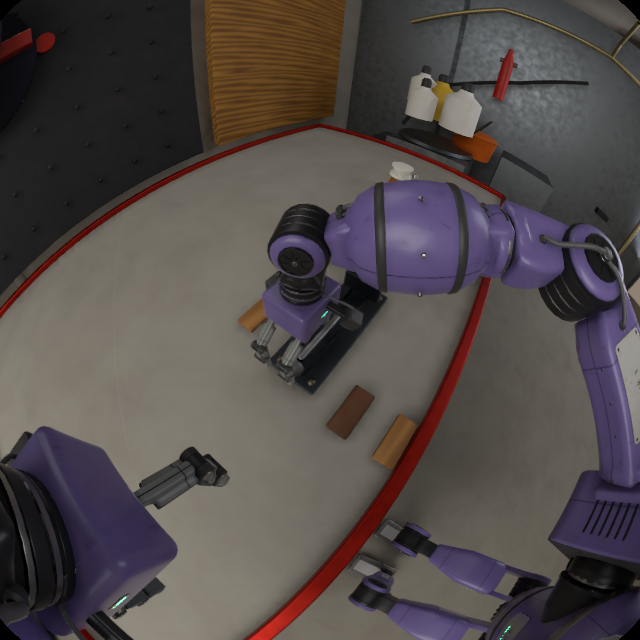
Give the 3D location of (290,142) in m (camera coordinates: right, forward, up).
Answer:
(-0.167, 1.258, 1.006)

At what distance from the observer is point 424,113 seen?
4.173ft

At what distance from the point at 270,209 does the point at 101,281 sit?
597mm

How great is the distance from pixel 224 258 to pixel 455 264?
0.61 meters

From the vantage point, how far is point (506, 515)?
0.89m

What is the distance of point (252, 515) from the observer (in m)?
0.34

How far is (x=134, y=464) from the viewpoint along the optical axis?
35.9cm

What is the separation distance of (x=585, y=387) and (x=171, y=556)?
8.569ft

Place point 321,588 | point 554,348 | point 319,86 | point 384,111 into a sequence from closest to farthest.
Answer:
point 321,588 < point 554,348 < point 319,86 < point 384,111

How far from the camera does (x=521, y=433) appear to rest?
1.16 meters

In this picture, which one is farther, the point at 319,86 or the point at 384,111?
the point at 384,111

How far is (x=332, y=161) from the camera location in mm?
1104

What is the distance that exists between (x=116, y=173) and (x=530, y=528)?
9.929ft

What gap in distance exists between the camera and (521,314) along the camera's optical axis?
169.3 centimetres

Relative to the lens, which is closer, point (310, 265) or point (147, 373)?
point (310, 265)

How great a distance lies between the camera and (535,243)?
193 millimetres

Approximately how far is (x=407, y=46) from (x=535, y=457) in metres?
3.51

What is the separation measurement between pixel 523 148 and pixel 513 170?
585 millimetres

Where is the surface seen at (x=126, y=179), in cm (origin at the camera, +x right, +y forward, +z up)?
(-107.3, 104.1, 77.9)

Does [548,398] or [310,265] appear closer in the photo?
[310,265]

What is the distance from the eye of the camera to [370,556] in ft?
2.70

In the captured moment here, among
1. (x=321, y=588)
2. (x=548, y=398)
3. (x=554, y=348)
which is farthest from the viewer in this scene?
(x=554, y=348)

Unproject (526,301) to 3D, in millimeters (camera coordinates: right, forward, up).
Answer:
(1778, 1786, 159)
